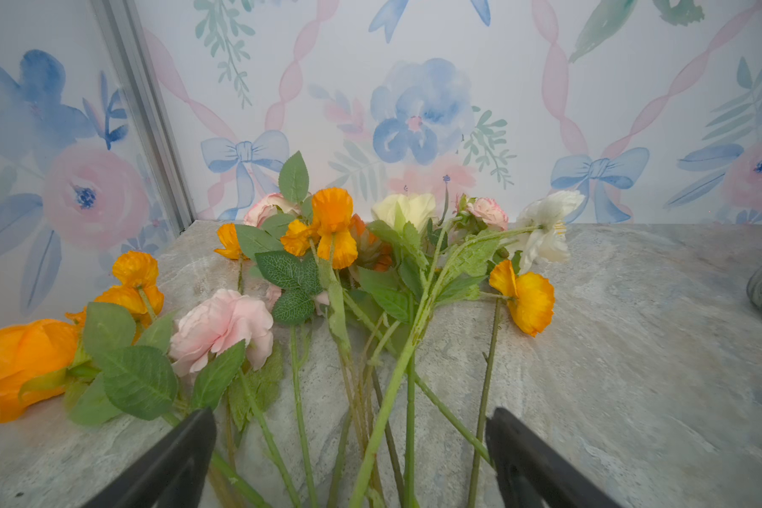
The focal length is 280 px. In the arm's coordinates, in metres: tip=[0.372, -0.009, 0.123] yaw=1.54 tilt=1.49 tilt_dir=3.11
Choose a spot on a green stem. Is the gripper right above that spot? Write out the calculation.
Green stem: pixel (247, 388)
Going straight down, the gripper lands: below the picture
Error right in the picture: about -0.071 m
Error up in the picture: about 0.075 m
Picture right, in the arm's axes = (cos(yaw), sin(yaw)) = (cos(1.54), sin(1.54)) = (0.031, 1.000)
Picture up, in the arm's axes = (-sin(yaw), cos(yaw)) = (-1.000, 0.031)
Move = error right * picture right + error up * picture up = -0.071 * (0.031, 1.000) + 0.075 * (-1.000, 0.031) = (-0.077, -0.069) m
Target = tip + move = (0.372, -0.009) + (-0.077, -0.069) = (0.295, -0.078) m
Distance to move = sqrt((-0.077)^2 + (-0.069)^2) = 0.103 m
Lined up (within 0.02 m)? 0.103 >= 0.02, so no
